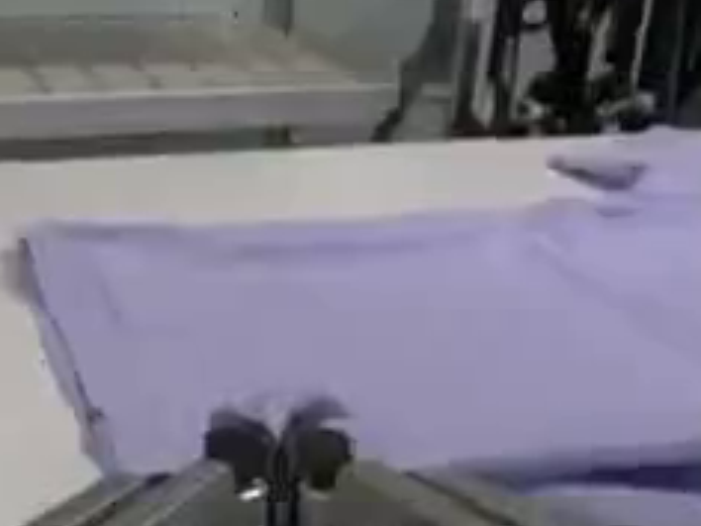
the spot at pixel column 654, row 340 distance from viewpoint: 16.4 in.
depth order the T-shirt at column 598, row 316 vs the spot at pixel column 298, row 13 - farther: The spot at pixel column 298, row 13.
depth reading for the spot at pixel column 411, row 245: 19.1 in.
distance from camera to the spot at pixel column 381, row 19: 53.5 in.
